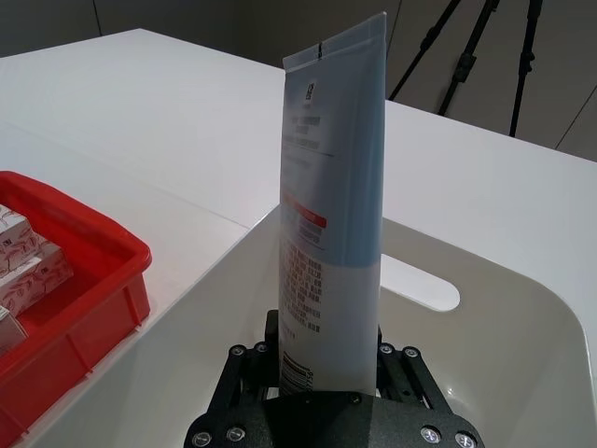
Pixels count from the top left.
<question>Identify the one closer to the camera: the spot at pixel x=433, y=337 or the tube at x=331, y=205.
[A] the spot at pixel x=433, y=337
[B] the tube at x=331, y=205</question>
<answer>[B]</answer>
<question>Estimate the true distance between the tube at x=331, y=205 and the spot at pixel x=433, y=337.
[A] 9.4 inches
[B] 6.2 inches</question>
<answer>[A]</answer>
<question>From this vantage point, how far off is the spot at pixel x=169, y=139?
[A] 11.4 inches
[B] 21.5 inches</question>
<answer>[B]</answer>
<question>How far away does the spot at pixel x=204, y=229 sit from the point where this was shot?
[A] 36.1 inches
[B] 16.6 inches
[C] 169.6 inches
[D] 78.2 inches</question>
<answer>[B]</answer>
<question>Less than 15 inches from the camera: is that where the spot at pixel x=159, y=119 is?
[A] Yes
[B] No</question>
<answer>[B]</answer>
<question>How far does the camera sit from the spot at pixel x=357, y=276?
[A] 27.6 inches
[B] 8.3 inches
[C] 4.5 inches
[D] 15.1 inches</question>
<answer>[C]</answer>
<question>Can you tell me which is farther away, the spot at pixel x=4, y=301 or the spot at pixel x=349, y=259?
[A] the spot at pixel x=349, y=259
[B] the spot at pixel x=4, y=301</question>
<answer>[B]</answer>
